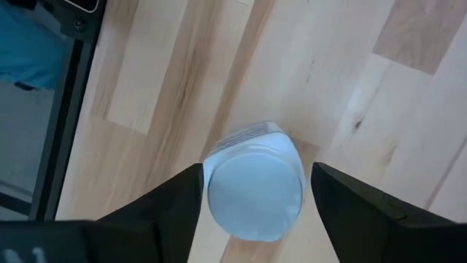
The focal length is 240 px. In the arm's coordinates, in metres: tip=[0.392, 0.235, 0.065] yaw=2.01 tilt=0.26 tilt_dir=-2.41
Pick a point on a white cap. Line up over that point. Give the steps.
White cap: pixel (254, 193)
Going straight down, the gripper lands at: (259, 173)
Error right in the picture ≈ -0.002 m
Error up in the picture ≈ -0.004 m
Picture right, in the arm's axes = (cos(yaw), sin(yaw)) = (cos(2.01), sin(2.01)) = (-0.425, 0.905)
Picture up, in the arm's axes = (-sin(yaw), cos(yaw)) = (-0.905, -0.425)
Move = error right × picture right + error up × picture up = -0.002 × (-0.425, 0.905) + (-0.004) × (-0.905, -0.425) = (0.004, 0.000) m
New position = tip + move = (0.392, 0.235) + (0.004, 0.000) = (0.396, 0.235) m
Distance to move = √(0.004² + 0.000²) = 0.004 m
Lined up before moving (within 0.02 m)? 0.004 < 0.02, so yes
